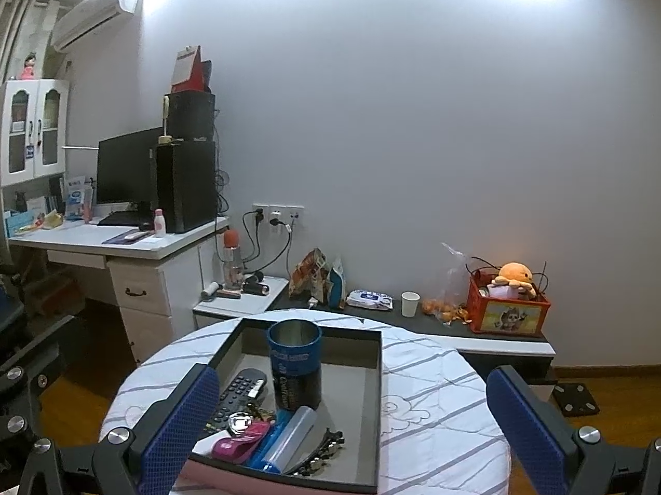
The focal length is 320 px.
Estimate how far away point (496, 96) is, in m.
1.10
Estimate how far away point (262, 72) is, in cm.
119.8
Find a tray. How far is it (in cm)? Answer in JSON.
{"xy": [344, 484], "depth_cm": 25.1}
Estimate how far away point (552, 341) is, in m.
1.43
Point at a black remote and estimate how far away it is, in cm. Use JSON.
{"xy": [248, 386], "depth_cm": 41.8}
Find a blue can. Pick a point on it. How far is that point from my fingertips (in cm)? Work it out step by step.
Where the fingertips would meet: at (353, 365), depth: about 12.9 cm
Blue can: at (306, 360), depth: about 37.1 cm
Forward = object depth - fingertip depth = 37.1 - 12.9 = 24.2 cm
Right of the fingertips: about -5.5 cm
Down from the fingertips: about 6.3 cm
Total distance = sqrt(forward^2 + right^2 + down^2) = sqrt(24.2^2 + (-5.5)^2 + 6.3^2) = 25.6 cm
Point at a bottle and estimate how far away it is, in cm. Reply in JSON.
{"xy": [159, 212], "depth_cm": 108.6}
